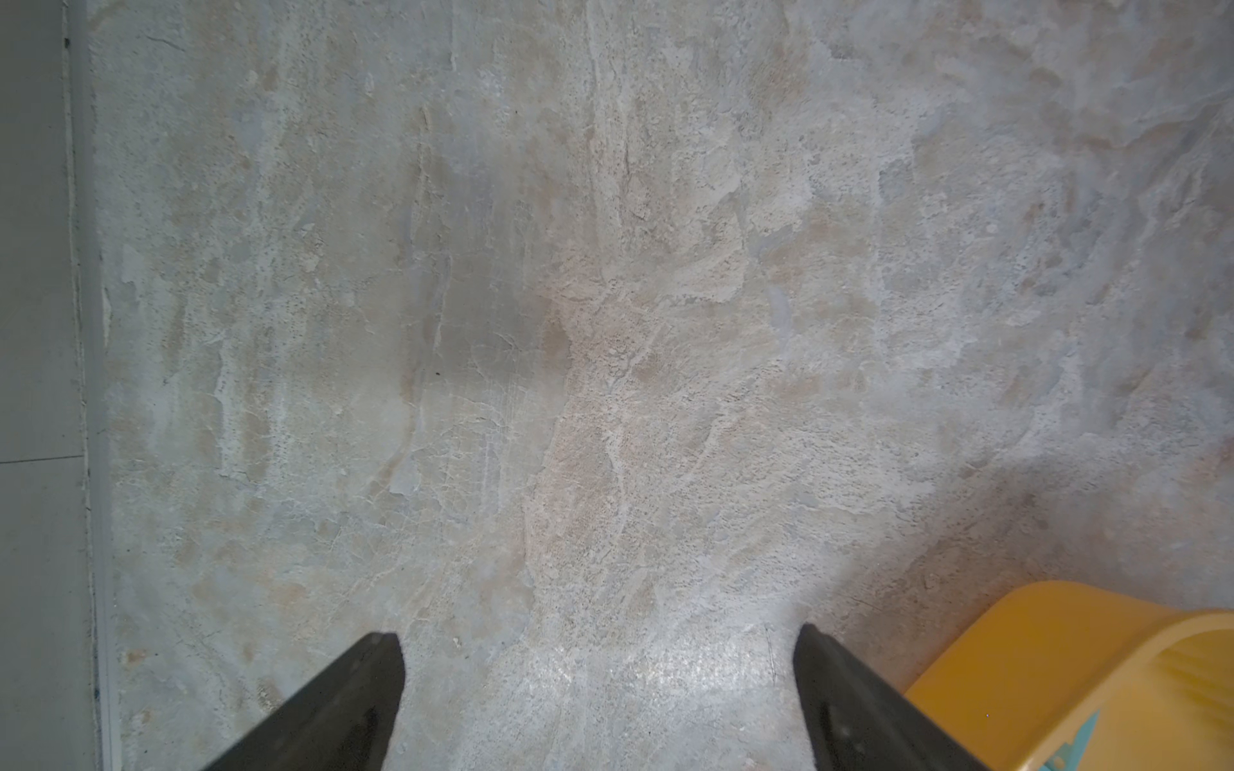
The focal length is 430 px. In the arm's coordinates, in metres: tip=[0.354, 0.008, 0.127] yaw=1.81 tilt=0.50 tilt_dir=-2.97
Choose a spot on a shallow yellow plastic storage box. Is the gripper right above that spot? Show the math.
Shallow yellow plastic storage box: pixel (1073, 654)
Spot straight below the gripper: (595, 518)
Gap right in the image ≈ 0.175 m
Gap up in the image ≈ -0.038 m
Image right, in the arm's axes = (cos(yaw), sin(yaw)) = (cos(1.81), sin(1.81)) = (-0.237, 0.972)
Image up, in the arm's axes = (-sin(yaw), cos(yaw)) = (-0.972, -0.237)
Move = gap right × image right + gap up × image up = 0.175 × (-0.237, 0.972) + (-0.038) × (-0.972, -0.237) = (-0.005, 0.179) m
Target = tip + move = (0.354, 0.008) + (-0.005, 0.179) = (0.349, 0.187) m
Length of the move = √((-0.005)² + 0.179²) = 0.179 m
Lined up (within 0.02 m)? 0.179 ≥ 0.02, so no
